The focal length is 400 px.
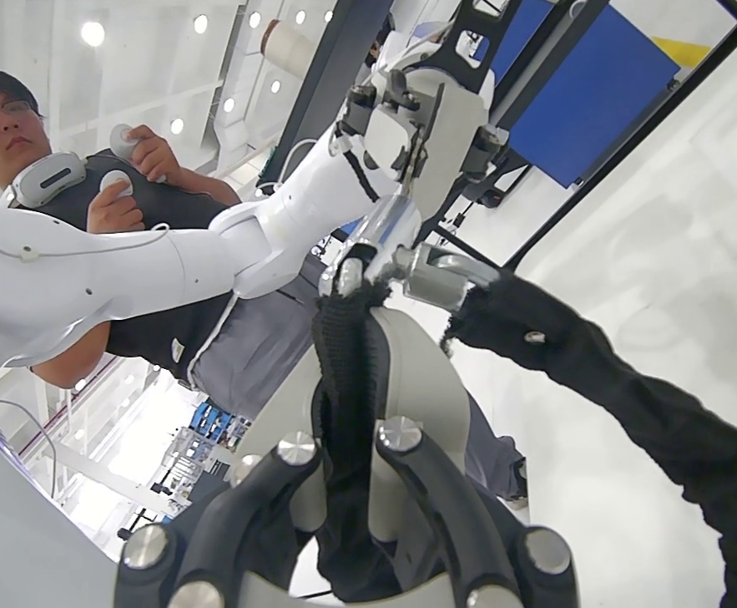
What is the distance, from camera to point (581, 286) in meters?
0.49

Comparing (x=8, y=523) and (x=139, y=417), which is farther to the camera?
(x=139, y=417)

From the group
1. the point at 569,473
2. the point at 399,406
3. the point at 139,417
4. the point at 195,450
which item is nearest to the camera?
the point at 399,406

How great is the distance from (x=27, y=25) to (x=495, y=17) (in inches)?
186.30

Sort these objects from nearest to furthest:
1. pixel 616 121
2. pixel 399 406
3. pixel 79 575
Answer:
pixel 399 406, pixel 79 575, pixel 616 121

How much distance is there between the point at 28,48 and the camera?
3.37 metres

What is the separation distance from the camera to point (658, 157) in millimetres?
484

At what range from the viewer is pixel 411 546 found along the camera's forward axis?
3.07 inches

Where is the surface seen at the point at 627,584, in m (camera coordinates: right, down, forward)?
(0.173, 0.186, 0.241)

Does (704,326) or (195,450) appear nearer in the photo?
(704,326)

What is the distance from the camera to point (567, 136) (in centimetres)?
175.4

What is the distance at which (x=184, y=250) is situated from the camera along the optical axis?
403mm

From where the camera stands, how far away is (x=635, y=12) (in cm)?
236.9

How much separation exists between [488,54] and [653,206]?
30.5cm

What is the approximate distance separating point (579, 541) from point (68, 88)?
17.040ft

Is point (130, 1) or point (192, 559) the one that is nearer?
point (192, 559)

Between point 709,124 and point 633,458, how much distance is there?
313 millimetres

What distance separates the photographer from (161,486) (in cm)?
359.9

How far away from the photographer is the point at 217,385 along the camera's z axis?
77.5cm

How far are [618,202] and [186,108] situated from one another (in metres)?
5.69

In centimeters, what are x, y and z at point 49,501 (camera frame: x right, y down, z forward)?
(-22.9, 14.0, 26.4)

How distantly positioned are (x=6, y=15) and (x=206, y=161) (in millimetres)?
2553

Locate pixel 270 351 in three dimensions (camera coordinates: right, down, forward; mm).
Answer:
(-198, 93, 789)
